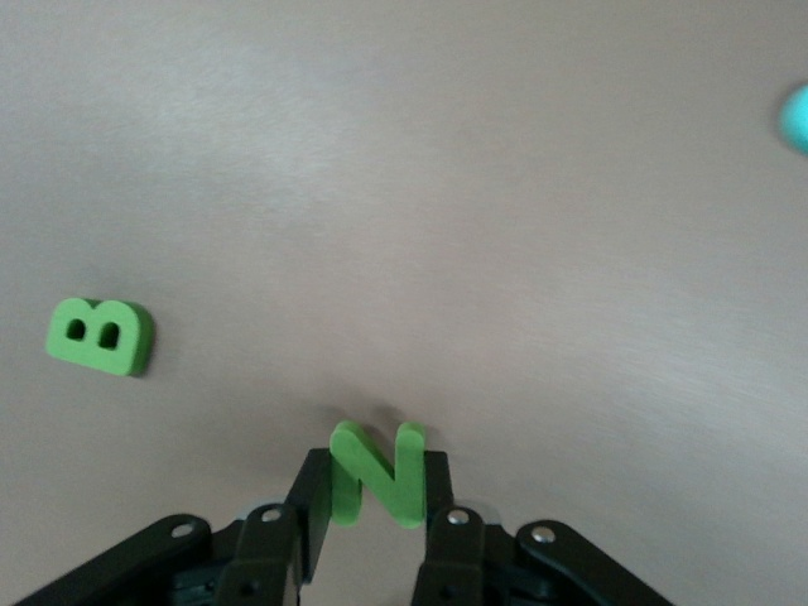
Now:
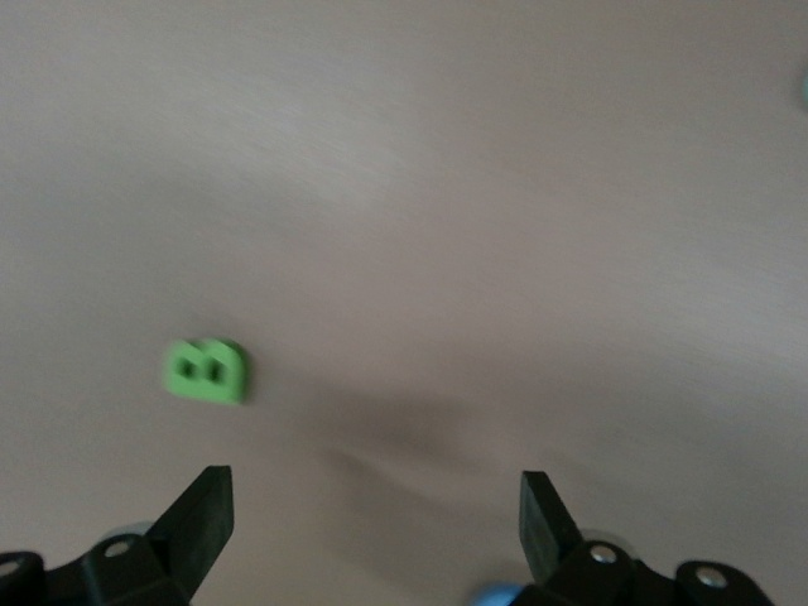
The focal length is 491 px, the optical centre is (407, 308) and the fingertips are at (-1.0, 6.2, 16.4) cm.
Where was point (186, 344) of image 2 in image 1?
[83, 302]
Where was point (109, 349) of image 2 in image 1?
out of view
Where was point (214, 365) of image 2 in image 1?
[109, 328]
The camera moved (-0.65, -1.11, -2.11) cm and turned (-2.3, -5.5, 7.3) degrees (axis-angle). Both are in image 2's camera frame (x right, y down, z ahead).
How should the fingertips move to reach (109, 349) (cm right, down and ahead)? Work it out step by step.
Match in image 1: out of view, so can't triangulate
Depth by eye ≈ 20.9 cm
Right of the camera ≈ -12.9 cm
Down from the camera ≈ 1.7 cm
Offset = (right, down, depth) - fingertips = (-12.9, 1.7, 20.9) - (-1.0, 6.2, 16.4) = (-11.9, -4.5, 4.5) cm
Between the fingers? no
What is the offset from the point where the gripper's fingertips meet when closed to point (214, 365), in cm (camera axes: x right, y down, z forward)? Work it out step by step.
Match in image 1: (109, 328)
Lens distortion: small
With the camera's turn undone = (109, 328) rotated by (2.3, 5.5, -7.3) degrees = (174, 341)
Disparity in x = 174 - 214 = -40 px
Pixels from centre = 174 - 407 = -233 px
Depth = (focal length * move right - pixels from centre * move ahead) / disparity = (491 * (-0.65) - (-233) * (-2.11)) / (-40) = (-319.15 - 491.63) / (-40) = -810.78 / (-40) = 20.3 cm
Right of the camera = (x - centre x) * depth / focal length = (214 - 407) * 20.3 / 491 = -8.0 cm
Down from the camera = (y - centre y) * depth / focal length = (365 - 308) * 20.3 / 491 = 2.4 cm
Offset = (right, down, depth) - fingertips = (-8.0, 2.4, 20.3) - (-1.0, 6.2, 16.4) = (-7.0, -3.8, 3.9) cm
Between the fingers? no
